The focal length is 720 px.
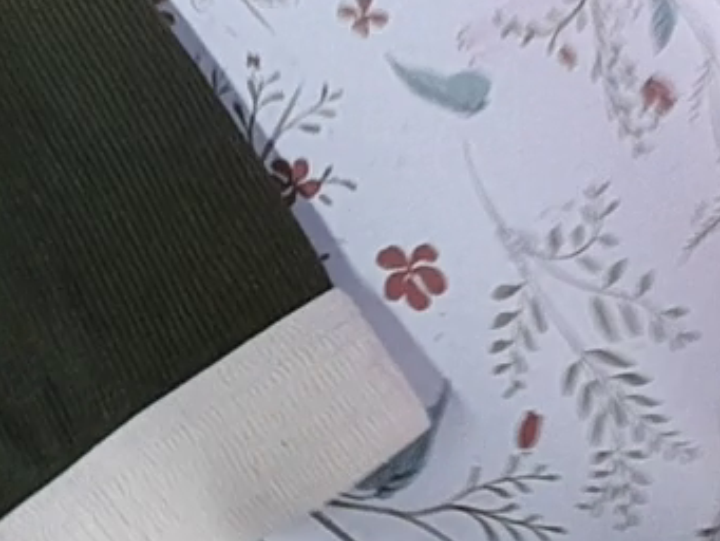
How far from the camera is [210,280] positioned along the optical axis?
0.503ft

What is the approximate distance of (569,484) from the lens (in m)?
0.172

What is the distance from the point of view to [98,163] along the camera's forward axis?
155 millimetres

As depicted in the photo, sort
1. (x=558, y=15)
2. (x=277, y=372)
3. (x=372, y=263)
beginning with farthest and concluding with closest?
1. (x=558, y=15)
2. (x=372, y=263)
3. (x=277, y=372)

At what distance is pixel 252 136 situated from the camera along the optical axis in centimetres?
16.9

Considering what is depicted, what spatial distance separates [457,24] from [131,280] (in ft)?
0.350

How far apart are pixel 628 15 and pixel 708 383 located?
0.106 metres

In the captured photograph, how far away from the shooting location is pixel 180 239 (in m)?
0.155

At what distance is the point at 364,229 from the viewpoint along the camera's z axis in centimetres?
17.1

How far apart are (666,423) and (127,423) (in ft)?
0.449

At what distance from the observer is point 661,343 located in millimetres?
182

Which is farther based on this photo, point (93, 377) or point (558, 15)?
point (558, 15)

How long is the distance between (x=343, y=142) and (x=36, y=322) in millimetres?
83

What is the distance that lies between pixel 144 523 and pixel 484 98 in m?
0.131

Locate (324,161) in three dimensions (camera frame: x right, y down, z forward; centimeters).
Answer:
(-0.8, -2.6, 17.1)

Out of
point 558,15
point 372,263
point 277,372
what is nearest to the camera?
point 277,372

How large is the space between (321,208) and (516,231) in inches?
1.94

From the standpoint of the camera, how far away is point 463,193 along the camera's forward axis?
177 millimetres

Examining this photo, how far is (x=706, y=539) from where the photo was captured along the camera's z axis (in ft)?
0.584

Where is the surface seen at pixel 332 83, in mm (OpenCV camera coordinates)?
(-6, -46, 174)

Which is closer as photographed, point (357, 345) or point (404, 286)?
point (357, 345)

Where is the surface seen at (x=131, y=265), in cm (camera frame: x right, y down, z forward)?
(-5.0, -0.1, 15.3)

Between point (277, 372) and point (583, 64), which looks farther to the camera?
point (583, 64)
